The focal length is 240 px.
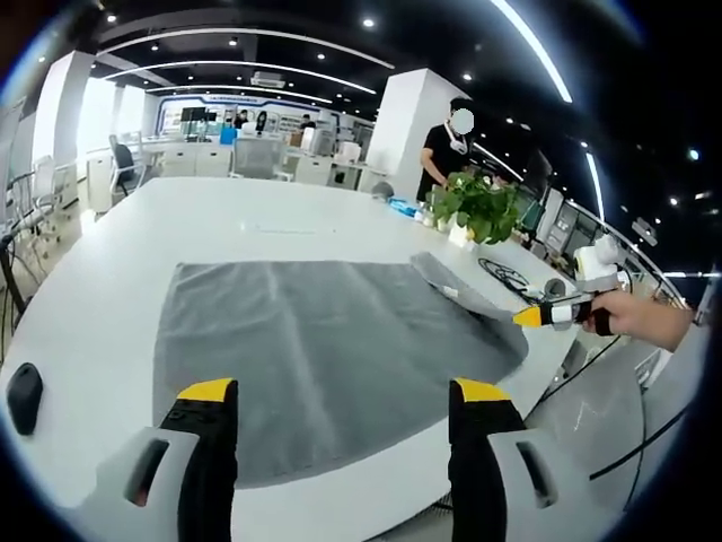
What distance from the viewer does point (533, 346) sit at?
40.9 cm

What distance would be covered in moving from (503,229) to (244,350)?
83.9 centimetres

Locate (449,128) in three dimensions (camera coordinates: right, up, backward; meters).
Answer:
(0.743, 1.136, -1.484)

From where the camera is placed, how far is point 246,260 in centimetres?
40.6

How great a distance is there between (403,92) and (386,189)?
10.975 ft

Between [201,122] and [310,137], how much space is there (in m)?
3.290

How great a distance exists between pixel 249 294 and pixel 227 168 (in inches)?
98.09

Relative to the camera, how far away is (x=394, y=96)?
3.313 m

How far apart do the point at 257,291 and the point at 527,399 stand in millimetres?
466

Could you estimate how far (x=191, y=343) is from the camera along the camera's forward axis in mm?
223

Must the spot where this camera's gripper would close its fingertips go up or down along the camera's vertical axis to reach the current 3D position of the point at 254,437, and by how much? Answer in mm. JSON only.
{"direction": "down", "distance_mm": 93}

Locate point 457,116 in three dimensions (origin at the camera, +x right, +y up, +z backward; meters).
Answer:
(0.777, 1.182, -1.373)

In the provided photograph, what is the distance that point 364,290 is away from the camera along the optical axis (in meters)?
0.421

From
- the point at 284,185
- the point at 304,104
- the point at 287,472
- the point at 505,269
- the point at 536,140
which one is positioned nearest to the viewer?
the point at 287,472

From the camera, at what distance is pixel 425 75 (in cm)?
263.9

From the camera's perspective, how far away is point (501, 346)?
0.379 meters

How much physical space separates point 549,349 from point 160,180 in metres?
1.463

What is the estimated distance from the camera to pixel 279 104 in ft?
17.014

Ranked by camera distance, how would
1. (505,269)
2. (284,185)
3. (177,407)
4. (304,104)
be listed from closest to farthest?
1. (177,407)
2. (505,269)
3. (284,185)
4. (304,104)

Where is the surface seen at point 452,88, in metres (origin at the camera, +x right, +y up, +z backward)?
(1.670, 3.129, -2.834)

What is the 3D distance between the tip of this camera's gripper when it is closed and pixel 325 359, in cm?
15.5

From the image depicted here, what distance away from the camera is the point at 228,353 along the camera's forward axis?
0.232 meters

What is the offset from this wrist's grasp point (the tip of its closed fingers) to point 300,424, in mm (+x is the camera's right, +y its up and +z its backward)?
(-47, -90, -67)

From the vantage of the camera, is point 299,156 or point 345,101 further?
point 345,101

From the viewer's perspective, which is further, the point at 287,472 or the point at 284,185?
the point at 284,185

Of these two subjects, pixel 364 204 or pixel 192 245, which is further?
pixel 364 204

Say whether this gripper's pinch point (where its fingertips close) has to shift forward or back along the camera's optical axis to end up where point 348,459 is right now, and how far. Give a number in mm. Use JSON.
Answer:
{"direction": "forward", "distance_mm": 47}
